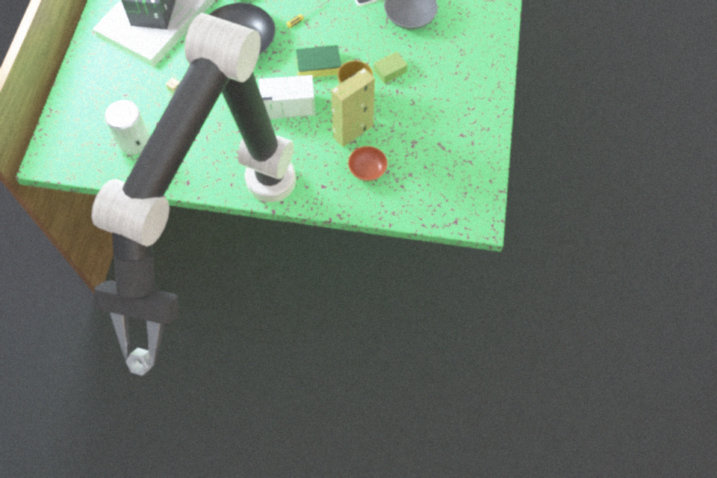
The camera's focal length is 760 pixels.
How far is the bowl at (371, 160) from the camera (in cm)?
170.5
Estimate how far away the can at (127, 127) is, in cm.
158.9
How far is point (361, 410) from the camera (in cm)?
212.6
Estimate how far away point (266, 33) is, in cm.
183.4
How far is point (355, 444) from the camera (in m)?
2.085
